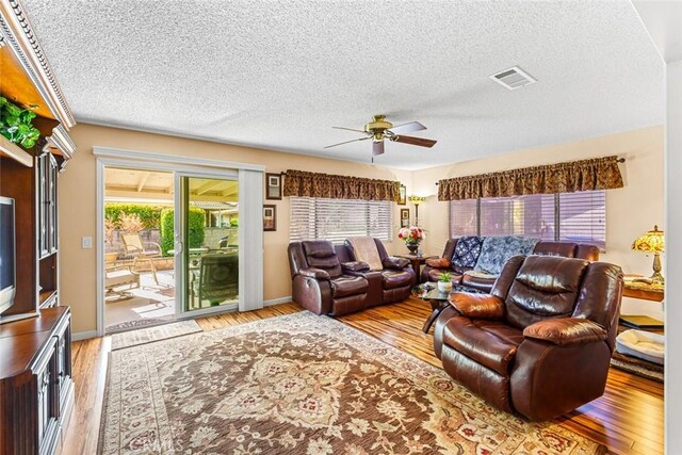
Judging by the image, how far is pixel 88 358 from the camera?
3111mm

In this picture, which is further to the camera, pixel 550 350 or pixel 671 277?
pixel 550 350

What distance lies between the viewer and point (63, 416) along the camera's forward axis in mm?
2062

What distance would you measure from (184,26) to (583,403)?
3.59 meters

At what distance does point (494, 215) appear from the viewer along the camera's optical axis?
5.55 meters

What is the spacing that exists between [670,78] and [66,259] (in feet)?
16.6

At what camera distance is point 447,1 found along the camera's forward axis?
1.66m

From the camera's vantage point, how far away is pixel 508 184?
517 centimetres

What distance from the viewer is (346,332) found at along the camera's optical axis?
3771mm

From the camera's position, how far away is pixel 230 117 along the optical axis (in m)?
3.50

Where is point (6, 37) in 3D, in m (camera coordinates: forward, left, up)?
(1.28, 1.37, 0.78)

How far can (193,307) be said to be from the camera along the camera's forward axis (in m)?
4.52

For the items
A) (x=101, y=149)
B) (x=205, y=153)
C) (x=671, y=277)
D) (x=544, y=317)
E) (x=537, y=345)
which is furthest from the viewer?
(x=205, y=153)

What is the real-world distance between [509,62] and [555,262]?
5.50ft

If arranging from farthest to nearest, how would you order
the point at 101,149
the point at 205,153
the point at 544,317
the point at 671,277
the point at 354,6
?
the point at 205,153
the point at 101,149
the point at 544,317
the point at 354,6
the point at 671,277

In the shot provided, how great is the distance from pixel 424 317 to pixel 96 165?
15.1 ft

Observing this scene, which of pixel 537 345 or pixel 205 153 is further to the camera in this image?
pixel 205 153

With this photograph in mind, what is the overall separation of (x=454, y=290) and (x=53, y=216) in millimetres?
4677

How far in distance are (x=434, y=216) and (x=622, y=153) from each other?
3160 millimetres

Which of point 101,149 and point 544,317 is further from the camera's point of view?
point 101,149

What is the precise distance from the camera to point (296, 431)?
2029 mm

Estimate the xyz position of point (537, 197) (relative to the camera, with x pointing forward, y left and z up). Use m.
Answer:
(4.98, -3.15, 0.48)

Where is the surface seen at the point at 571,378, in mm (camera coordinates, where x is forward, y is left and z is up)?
(2068, -1533, -1006)
